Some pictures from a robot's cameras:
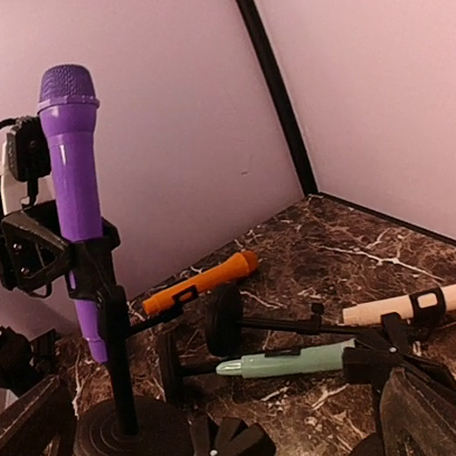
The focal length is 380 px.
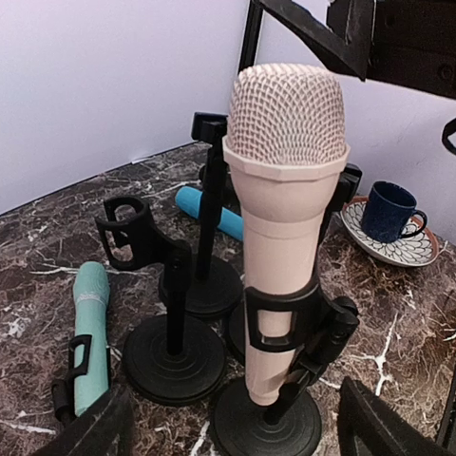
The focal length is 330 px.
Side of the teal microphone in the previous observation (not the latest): right.
